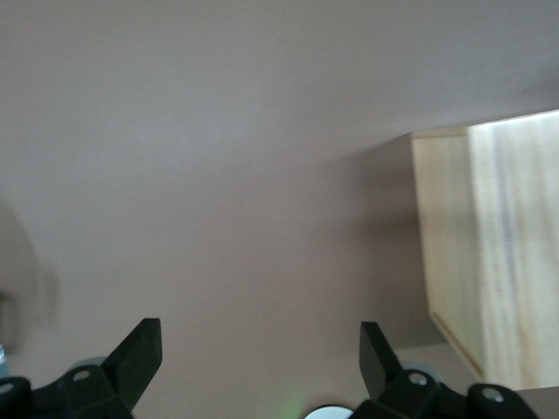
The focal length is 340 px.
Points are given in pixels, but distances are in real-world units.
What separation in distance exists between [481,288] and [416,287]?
22.9 centimetres

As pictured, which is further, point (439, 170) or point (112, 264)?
point (112, 264)

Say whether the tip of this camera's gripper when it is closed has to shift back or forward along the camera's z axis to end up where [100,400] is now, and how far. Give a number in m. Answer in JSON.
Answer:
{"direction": "back", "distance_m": 0.074}

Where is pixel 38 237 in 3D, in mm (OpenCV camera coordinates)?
(-485, 49, 669)

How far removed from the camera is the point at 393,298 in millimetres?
643

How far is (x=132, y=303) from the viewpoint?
0.683 m

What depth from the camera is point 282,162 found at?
608mm

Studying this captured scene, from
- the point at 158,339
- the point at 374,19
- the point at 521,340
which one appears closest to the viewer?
the point at 158,339

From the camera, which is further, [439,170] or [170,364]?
[170,364]

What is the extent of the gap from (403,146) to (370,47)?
17.4cm

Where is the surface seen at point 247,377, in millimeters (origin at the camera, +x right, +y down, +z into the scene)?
(-72, 340, 697)

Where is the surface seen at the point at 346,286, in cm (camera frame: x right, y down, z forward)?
(12.2, 14.0, 64.5)

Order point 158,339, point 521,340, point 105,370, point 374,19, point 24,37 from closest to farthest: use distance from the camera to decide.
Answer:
point 105,370 → point 158,339 → point 521,340 → point 374,19 → point 24,37

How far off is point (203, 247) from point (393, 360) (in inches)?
22.24

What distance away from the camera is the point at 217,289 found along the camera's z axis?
0.664 meters

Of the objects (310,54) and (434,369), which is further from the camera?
(434,369)

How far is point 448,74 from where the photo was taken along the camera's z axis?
1.839ft

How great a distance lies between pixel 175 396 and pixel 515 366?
633 mm

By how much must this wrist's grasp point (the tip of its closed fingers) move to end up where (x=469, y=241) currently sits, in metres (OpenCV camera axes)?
(0.246, -0.027, 0.259)

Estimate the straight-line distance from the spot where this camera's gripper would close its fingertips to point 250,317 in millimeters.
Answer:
529

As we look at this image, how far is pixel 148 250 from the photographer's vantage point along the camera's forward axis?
2.159 ft

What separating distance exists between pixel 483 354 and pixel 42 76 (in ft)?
2.733

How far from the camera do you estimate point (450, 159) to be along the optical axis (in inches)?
17.50

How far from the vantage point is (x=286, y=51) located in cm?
57.1

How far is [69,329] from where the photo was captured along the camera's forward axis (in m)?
0.704

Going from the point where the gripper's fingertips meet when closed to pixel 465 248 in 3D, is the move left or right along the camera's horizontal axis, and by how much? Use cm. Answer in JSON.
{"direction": "right", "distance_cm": 24.9}

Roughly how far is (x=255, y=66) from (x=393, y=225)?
37.2cm
